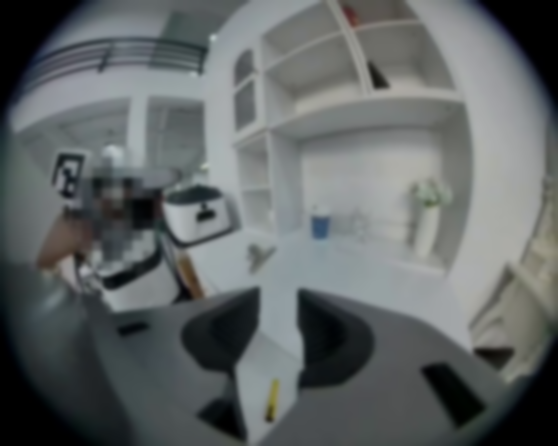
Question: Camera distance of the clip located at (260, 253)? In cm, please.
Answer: ~46.4cm

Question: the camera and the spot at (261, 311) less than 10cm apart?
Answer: No

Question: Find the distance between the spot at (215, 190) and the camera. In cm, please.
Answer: ~106.6cm

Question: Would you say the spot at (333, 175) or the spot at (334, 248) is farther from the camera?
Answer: The spot at (333, 175)

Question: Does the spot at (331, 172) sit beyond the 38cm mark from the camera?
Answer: Yes

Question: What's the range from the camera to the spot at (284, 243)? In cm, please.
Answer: ~58.5cm

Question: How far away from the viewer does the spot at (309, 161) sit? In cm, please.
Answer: ~67.2cm

